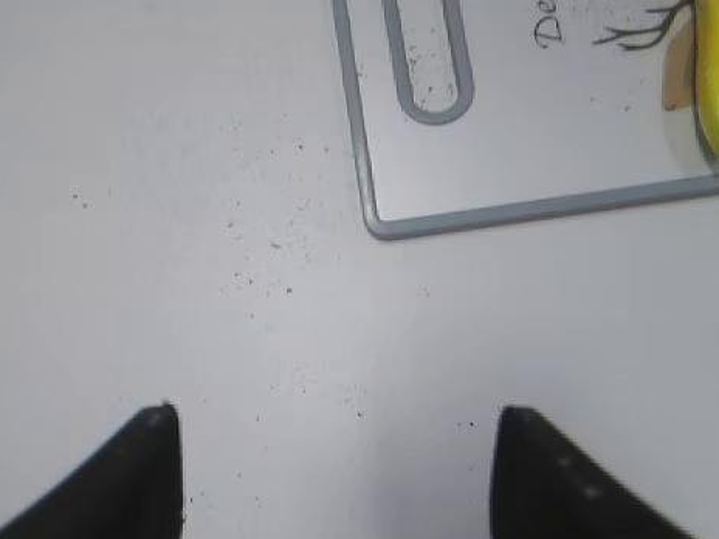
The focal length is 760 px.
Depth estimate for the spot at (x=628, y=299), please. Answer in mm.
384
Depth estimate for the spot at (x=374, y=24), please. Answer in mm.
414
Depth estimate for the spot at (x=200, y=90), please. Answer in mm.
417
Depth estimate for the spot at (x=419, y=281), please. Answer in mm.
391
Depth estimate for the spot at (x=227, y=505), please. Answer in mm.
373
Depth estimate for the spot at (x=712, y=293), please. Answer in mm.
383
